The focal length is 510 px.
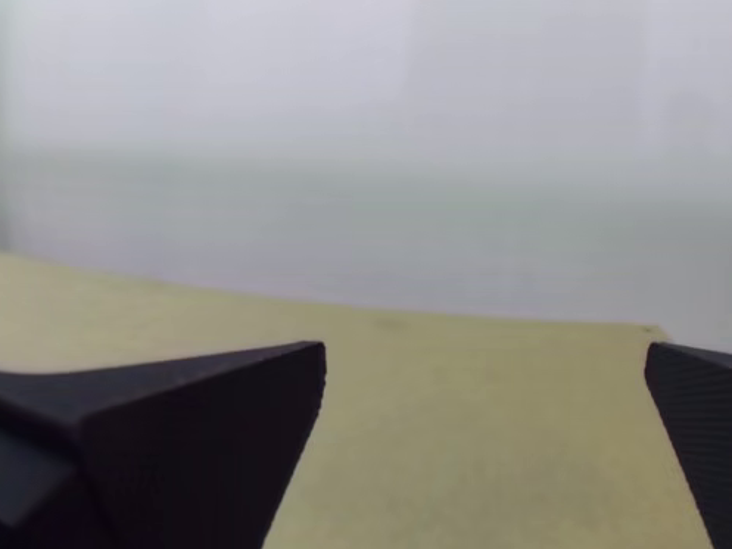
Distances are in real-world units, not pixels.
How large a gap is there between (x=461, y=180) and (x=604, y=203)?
0.18 meters

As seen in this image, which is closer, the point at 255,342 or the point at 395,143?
the point at 255,342

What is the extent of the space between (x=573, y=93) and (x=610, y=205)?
0.15 m

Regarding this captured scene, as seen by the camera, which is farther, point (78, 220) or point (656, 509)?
point (78, 220)

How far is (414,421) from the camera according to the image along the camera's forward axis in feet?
1.17

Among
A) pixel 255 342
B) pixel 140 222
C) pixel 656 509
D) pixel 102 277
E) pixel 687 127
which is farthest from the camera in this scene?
pixel 140 222

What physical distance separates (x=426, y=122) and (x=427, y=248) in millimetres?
156

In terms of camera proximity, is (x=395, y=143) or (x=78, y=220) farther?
(x=78, y=220)

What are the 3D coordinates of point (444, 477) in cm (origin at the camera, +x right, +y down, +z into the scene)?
(4.3, 12.8, 29.7)

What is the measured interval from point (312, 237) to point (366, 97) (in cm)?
18.9

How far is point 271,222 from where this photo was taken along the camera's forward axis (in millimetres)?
657

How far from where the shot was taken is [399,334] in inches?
19.92

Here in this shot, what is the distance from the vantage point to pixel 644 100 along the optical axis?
53.2 cm

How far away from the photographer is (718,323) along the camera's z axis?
60.1 cm

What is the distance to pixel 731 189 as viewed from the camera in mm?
542

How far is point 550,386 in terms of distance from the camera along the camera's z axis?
15.88 inches

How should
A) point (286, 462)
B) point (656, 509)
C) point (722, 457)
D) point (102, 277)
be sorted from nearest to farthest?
point (722, 457)
point (286, 462)
point (656, 509)
point (102, 277)

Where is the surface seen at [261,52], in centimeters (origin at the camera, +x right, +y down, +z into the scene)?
(-14.6, -27.6, 59.7)

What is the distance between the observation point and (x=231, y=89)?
617 mm

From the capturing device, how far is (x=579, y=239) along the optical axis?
599 millimetres

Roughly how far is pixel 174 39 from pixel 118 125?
0.495 ft

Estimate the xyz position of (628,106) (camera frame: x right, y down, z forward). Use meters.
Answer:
(0.317, -0.208, 0.538)

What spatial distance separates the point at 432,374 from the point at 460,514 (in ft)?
0.57
